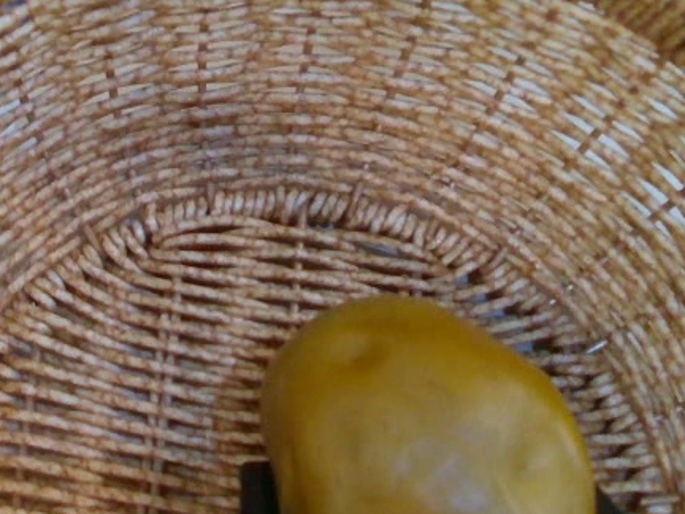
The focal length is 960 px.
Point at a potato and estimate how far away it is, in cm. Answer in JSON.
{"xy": [427, 451], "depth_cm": 14.8}
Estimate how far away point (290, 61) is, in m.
0.218
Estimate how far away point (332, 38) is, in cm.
21.4
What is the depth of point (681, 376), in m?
0.218
